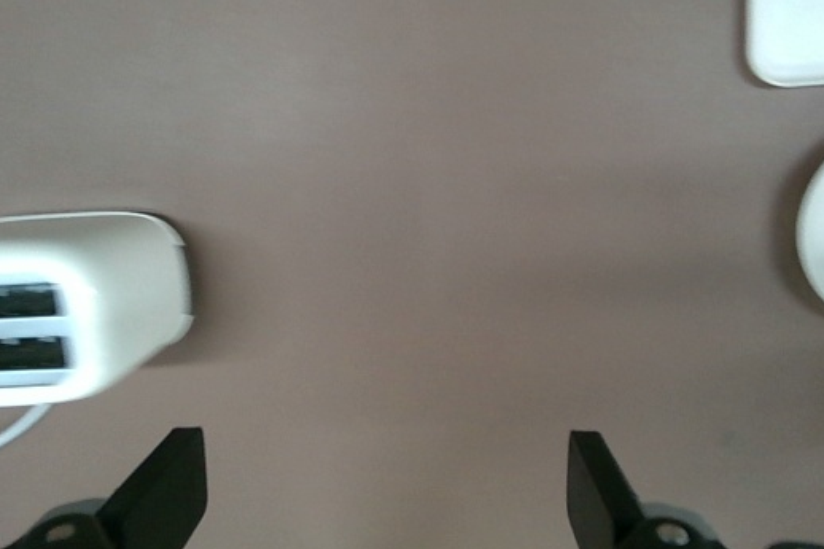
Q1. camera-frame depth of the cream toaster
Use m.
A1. 0.481 meters.

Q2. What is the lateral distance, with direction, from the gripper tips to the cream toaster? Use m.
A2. 0.281 meters to the left.

